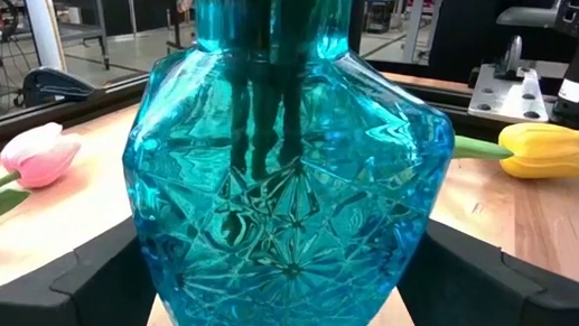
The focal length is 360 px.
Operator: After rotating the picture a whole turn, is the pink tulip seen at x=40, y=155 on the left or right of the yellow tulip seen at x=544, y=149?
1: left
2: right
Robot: 1: left
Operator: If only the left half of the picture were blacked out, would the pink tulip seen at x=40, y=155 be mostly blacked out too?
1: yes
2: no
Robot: 1: yes
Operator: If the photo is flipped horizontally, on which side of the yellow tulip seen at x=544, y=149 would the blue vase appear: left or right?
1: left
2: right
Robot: 2: right
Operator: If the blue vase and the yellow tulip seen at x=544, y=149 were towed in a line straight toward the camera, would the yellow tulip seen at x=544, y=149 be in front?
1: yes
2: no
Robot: 2: no
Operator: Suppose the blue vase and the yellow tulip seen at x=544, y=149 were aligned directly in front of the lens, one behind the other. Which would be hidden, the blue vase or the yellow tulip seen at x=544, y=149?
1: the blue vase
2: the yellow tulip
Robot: 2: the yellow tulip
